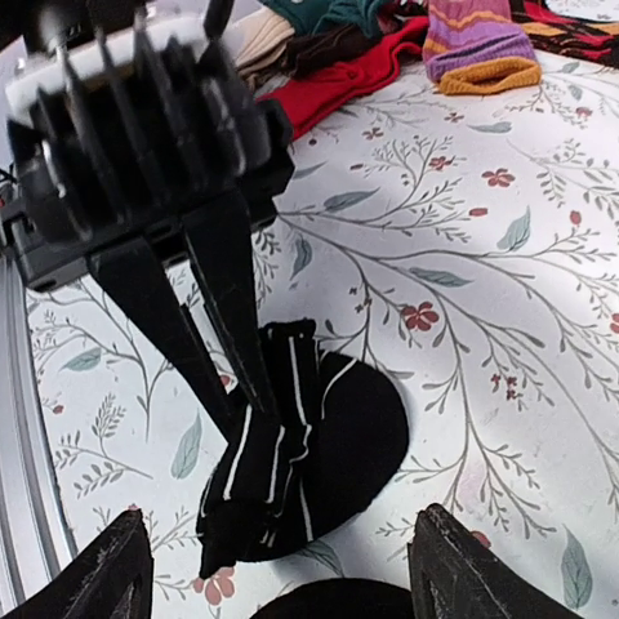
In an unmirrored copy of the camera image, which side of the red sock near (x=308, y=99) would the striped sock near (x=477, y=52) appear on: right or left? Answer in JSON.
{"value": "right"}
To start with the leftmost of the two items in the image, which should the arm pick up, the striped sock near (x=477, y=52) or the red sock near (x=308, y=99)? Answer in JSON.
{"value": "the red sock"}
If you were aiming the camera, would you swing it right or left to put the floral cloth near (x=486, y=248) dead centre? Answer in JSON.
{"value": "right"}
